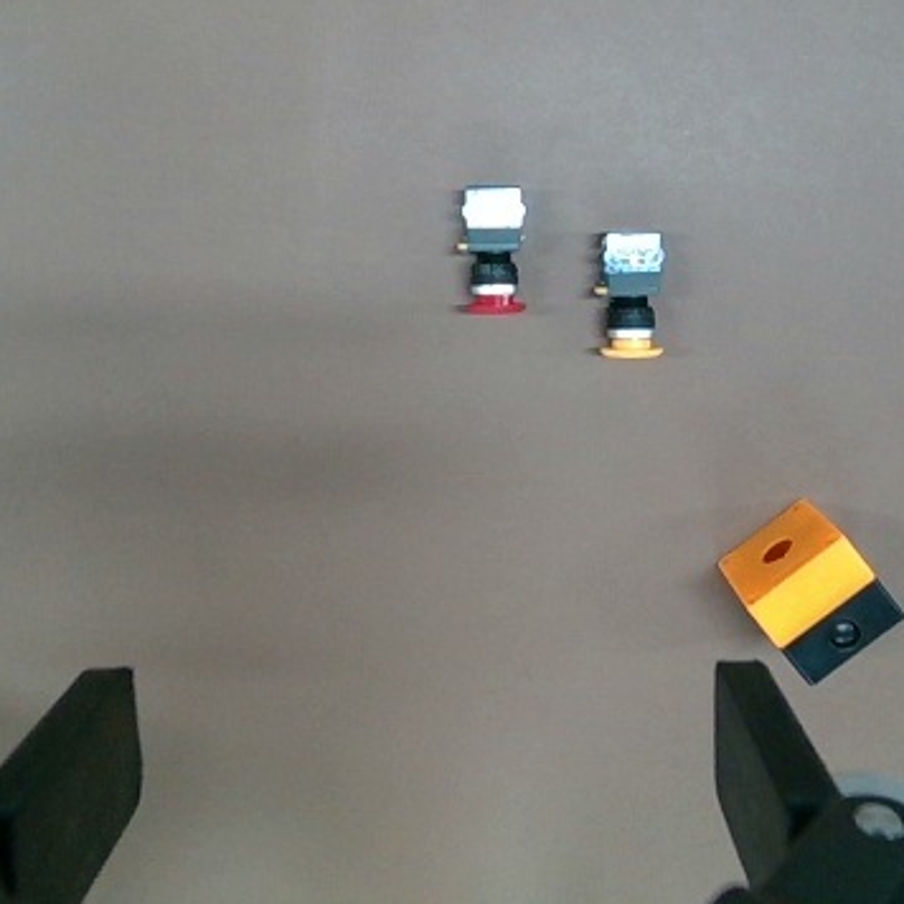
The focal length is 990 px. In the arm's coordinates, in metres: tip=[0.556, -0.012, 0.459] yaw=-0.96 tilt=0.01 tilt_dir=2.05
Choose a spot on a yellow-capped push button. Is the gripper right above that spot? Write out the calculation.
Yellow-capped push button: at (631, 295)
Spot straight below the gripper: (471, 334)
Error right in the picture ≈ 0.096 m
Error up in the picture ≈ 0.026 m
Picture right, in the arm's axes = (cos(yaw), sin(yaw)) = (cos(-0.96), sin(-0.96)) = (0.574, -0.819)
Picture up, in the arm's axes = (-sin(yaw), cos(yaw)) = (0.819, 0.574)
Move = error right × picture right + error up × picture up = 0.096 × (0.574, -0.819) + 0.026 × (0.819, 0.574) = (0.076, -0.064) m
Goal = tip + move = (0.556, -0.012) + (0.076, -0.064) = (0.632, -0.076) m
Distance to move = √(0.076² + (-0.064)²) = 0.099 m
Lined up (within 0.02 m)? 0.099 ≥ 0.02, so no
